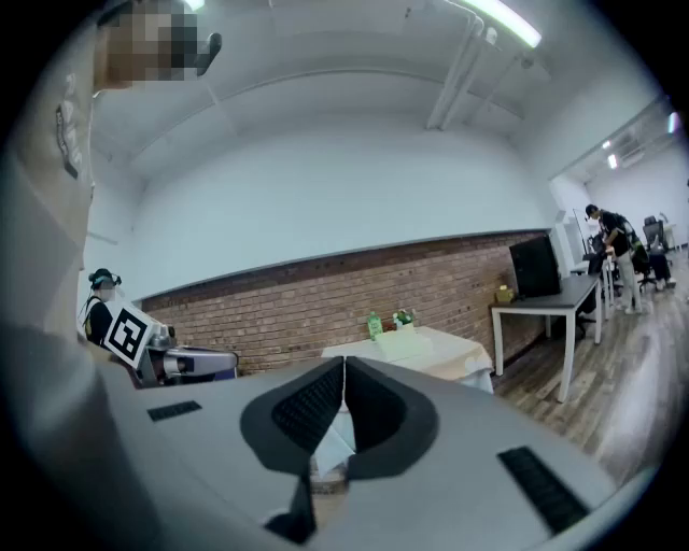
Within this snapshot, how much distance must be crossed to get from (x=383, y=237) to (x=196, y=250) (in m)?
1.541

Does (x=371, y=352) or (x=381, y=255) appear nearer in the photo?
(x=371, y=352)

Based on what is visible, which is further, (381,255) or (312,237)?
(381,255)

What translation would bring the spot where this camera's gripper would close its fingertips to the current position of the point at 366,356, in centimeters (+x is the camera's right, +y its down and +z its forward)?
(12.2, 39.6, 75.0)

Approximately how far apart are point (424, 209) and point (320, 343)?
1349 mm

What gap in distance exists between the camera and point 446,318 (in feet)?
3.999

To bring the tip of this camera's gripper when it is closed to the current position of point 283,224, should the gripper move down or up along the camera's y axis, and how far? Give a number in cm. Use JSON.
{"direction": "up", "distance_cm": 44.3}

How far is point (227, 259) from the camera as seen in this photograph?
3.539ft

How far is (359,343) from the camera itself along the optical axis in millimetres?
1118

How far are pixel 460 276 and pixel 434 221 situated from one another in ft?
1.785

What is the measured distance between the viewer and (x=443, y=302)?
1.235 meters

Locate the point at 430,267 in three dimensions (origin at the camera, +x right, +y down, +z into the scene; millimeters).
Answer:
(704, -80, 1272)

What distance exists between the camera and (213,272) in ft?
3.485

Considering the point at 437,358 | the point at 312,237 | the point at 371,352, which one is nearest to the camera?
the point at 437,358

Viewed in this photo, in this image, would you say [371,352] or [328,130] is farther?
[328,130]

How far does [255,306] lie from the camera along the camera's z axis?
3.880 feet

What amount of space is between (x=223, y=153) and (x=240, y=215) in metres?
0.918

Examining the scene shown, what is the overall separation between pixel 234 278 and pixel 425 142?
2289 mm

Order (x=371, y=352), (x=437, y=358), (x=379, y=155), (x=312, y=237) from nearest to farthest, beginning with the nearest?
(x=437, y=358)
(x=371, y=352)
(x=312, y=237)
(x=379, y=155)

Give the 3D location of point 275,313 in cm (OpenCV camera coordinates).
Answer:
(-54.8, 28.5, 118.1)

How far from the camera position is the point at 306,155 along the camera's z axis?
1225mm

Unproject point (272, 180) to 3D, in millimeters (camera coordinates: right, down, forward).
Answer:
(-613, -811, 1177)

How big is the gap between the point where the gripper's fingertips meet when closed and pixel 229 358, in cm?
20.4

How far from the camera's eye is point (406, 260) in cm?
127.2

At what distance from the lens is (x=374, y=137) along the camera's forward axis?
1294 millimetres

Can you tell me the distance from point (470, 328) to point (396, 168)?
158.0 centimetres

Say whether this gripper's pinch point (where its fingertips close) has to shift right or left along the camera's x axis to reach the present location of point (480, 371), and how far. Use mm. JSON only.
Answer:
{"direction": "right", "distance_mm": 633}
